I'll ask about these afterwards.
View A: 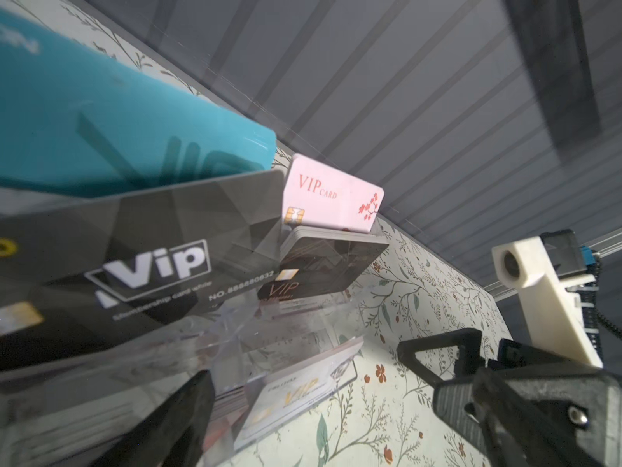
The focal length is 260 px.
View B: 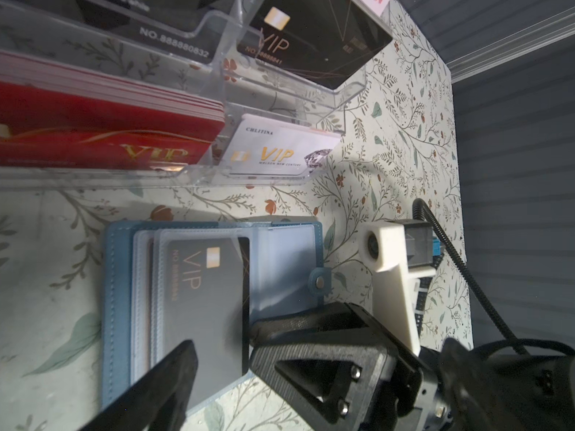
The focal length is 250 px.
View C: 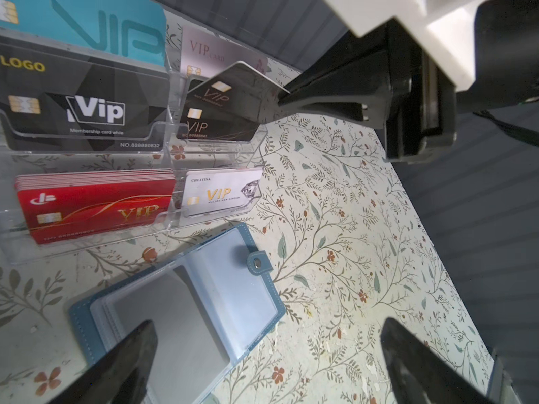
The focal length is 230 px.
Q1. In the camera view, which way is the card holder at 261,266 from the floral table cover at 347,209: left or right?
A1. left

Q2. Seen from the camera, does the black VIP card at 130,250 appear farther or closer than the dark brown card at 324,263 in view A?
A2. closer

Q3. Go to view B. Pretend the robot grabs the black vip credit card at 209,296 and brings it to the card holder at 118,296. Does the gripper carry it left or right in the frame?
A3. left

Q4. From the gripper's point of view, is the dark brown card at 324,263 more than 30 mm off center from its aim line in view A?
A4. no

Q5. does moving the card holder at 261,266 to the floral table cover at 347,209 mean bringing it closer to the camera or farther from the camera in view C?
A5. farther

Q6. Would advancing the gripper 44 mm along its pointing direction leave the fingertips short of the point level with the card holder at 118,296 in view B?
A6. no

